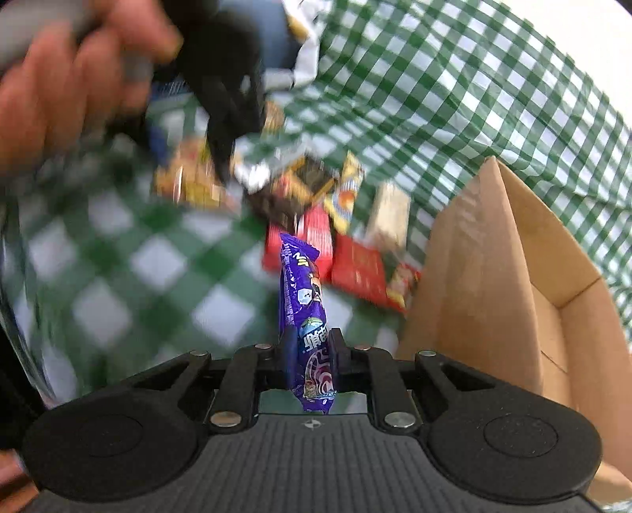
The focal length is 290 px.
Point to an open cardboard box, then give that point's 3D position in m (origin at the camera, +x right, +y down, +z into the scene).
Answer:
(525,276), at (0.116, 0.007, 0.130)

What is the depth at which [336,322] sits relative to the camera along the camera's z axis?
23.0cm

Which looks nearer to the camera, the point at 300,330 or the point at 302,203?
the point at 300,330

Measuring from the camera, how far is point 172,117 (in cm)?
26.3

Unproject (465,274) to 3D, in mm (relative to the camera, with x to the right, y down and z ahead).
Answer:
(116, 7, 203)

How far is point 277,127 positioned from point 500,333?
1.141 ft

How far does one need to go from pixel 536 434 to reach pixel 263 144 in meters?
0.368

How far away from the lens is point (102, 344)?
14.1 cm

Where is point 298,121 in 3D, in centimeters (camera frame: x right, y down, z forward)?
(-2.2, -21.8, 41.4)

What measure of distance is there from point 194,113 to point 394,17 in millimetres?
433

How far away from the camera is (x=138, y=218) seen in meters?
0.203

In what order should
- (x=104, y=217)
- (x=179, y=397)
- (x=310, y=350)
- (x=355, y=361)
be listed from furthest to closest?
1. (x=104, y=217)
2. (x=310, y=350)
3. (x=355, y=361)
4. (x=179, y=397)

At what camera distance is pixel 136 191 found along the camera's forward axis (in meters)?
0.214

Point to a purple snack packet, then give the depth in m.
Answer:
(302,292), 0.147 m

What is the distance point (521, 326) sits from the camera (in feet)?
0.362

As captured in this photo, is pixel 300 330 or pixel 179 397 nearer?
pixel 179 397

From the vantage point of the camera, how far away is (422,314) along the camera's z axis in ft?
0.769

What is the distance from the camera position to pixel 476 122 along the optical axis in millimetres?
457

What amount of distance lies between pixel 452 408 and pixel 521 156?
59.3 cm
